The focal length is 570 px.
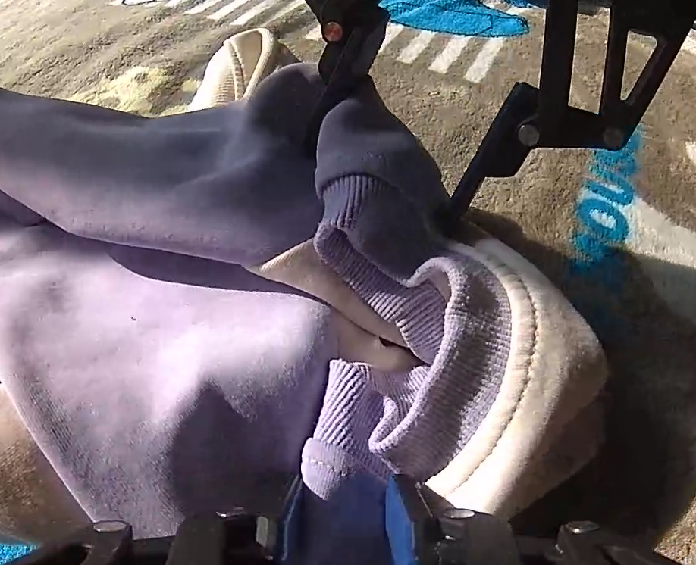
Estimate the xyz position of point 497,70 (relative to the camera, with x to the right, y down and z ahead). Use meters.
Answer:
(0.100, -0.145, 0.356)

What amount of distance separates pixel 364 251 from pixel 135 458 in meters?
0.086

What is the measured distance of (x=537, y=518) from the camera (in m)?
0.178

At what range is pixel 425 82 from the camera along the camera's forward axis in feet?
1.116

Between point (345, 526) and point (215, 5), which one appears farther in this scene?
point (215, 5)

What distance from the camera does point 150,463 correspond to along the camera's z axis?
0.432 feet

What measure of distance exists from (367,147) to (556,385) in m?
0.093

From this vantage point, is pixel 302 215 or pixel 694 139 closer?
pixel 302 215

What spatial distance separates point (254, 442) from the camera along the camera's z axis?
15.3 centimetres

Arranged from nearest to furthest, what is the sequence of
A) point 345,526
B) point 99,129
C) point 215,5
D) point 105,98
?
point 345,526
point 99,129
point 105,98
point 215,5

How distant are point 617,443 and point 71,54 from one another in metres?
0.422

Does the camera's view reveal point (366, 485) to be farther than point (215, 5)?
No

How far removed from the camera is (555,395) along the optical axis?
0.147 metres

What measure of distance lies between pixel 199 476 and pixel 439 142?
0.739 feet

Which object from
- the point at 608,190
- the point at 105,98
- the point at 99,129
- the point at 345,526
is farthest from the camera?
the point at 105,98

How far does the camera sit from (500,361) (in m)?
0.151

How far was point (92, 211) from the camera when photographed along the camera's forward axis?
0.182 meters

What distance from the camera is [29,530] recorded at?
0.123 metres

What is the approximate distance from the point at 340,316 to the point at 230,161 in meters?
0.066

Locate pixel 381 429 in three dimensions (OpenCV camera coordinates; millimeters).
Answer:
(9, 40, 152)

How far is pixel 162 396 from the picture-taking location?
0.498 ft

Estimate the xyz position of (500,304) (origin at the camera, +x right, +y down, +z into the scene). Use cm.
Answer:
(4.3, 0.6, 15.8)
